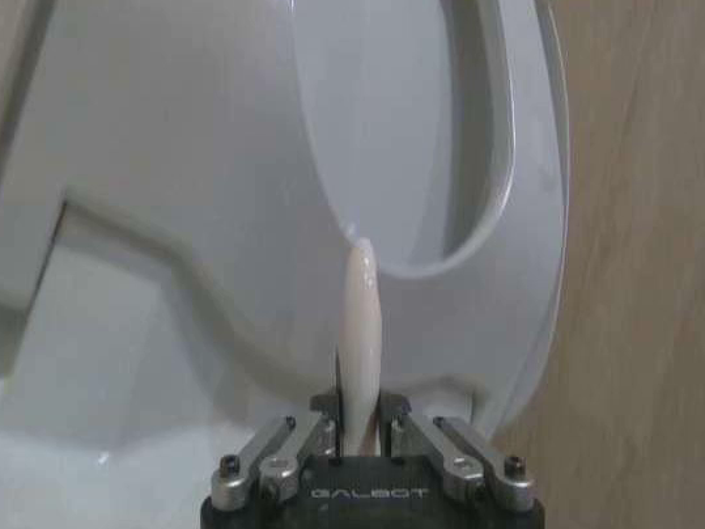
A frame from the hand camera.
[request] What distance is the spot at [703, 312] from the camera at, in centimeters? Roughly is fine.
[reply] 53cm
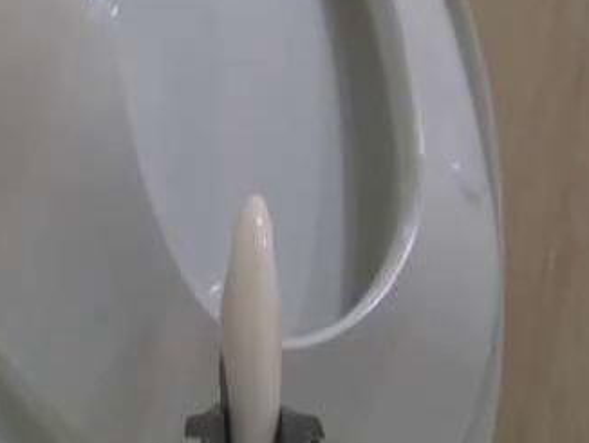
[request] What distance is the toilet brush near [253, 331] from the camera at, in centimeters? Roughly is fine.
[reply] 19cm
